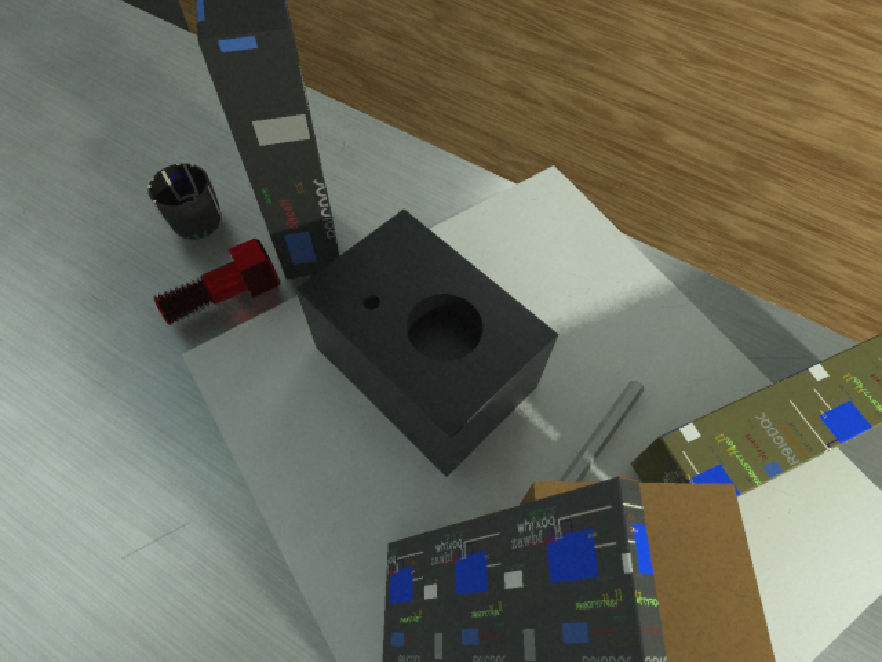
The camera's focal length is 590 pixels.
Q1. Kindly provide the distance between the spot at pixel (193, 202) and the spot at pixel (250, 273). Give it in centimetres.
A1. 6.3

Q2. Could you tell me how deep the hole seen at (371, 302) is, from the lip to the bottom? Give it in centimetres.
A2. 0.6

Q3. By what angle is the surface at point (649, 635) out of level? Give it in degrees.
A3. 31

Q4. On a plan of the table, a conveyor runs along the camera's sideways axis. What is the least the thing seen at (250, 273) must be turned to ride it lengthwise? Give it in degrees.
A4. 31

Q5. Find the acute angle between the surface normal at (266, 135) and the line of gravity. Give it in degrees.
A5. 90

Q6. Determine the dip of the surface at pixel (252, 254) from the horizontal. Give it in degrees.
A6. 0

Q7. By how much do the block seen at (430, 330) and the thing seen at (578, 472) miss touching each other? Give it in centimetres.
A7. 3.9

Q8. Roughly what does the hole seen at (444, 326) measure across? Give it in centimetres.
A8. 3.7

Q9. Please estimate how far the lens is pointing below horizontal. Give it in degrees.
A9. 61

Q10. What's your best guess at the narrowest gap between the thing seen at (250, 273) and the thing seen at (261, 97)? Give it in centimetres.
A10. 0.5

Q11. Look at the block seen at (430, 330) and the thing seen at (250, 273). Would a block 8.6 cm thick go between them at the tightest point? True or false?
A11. false

